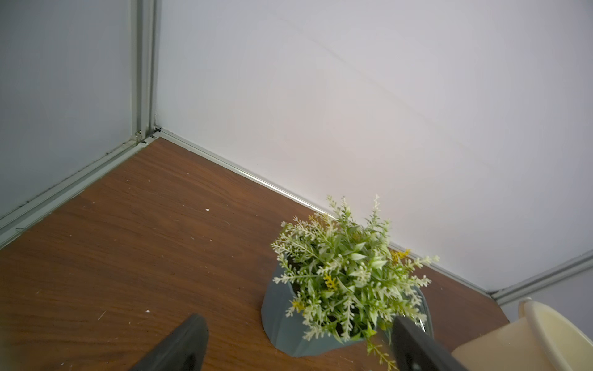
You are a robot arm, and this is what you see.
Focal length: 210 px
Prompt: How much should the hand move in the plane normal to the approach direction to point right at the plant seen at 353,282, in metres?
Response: 0.054 metres right, 0.067 metres down

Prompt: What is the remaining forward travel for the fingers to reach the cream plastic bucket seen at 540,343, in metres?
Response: 0.087 metres

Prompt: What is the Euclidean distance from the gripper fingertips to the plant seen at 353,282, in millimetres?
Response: 118 millimetres

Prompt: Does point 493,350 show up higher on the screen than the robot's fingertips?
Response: no

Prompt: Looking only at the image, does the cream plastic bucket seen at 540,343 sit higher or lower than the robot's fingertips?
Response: lower

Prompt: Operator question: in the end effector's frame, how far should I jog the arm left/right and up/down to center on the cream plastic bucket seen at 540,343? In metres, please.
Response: 0.296 metres right, 0.169 metres down

